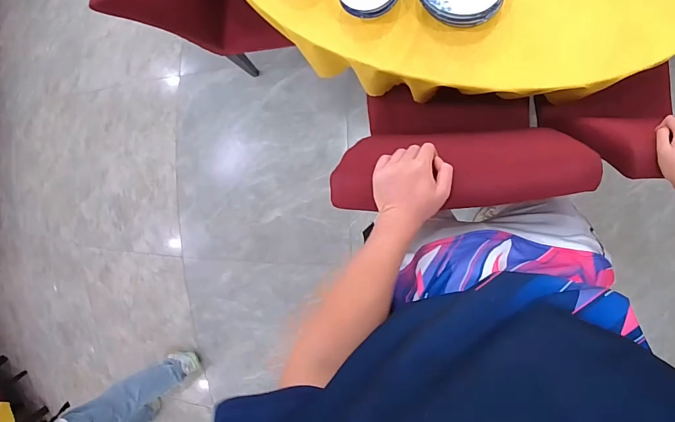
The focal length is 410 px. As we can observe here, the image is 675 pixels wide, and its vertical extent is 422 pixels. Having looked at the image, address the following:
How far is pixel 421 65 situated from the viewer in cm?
71.7

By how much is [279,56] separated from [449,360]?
4.839 feet

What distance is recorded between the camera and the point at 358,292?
45.0 centimetres

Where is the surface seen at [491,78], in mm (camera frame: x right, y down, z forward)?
(283, -250, 694)

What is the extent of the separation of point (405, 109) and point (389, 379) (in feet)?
2.714

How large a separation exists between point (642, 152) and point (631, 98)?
519 mm

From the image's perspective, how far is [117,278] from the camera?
6.138 feet

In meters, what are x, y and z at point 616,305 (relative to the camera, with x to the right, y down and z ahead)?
(0.277, 0.105, 0.336)

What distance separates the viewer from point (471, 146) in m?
0.632

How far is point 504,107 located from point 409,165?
0.563 metres

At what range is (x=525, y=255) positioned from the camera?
506 mm

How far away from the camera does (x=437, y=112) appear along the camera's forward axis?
3.226 feet

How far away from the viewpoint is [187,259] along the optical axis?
174.2cm

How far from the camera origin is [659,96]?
81.3 cm

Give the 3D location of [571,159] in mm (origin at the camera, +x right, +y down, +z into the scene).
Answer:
(357, -78, 546)

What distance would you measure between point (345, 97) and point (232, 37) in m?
0.530

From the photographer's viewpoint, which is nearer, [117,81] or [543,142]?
[543,142]

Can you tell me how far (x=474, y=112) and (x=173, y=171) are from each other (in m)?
1.334

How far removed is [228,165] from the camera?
5.495 ft
